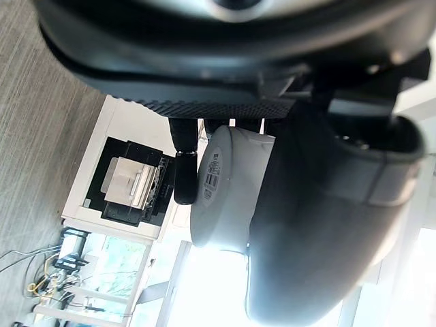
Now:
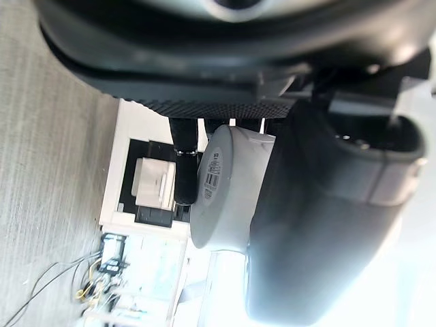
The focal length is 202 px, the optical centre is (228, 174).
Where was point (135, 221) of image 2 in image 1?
[102, 216]
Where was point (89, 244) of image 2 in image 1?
[48, 236]
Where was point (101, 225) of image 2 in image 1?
[63, 219]
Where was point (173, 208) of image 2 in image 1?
[143, 207]
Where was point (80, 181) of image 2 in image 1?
[50, 171]
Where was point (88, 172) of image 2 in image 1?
[59, 163]
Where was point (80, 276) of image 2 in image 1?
[34, 268]
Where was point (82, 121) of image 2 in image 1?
[62, 113]
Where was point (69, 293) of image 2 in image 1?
[21, 285]
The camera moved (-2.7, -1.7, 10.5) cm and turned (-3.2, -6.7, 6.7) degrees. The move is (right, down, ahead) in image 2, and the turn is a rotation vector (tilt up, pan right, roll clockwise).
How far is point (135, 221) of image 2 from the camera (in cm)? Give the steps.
Same point in image 1: (102, 216)
Lens distortion: small
Corrected for the turn = (102, 216) rotated by (3.2, 6.7, -6.7) degrees = (138, 214)
Shift in y = 214 - 221 = -7 px, too small to triangulate
Estimated depth: about 124.8 cm
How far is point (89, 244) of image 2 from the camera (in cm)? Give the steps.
Same point in image 1: (48, 236)
Lens distortion: small
Corrected for the turn = (48, 236) rotated by (3.2, 6.7, -6.7) degrees = (96, 236)
Shift in y = 236 - 244 = -8 px, too small to triangulate
Estimated depth: about 146.0 cm
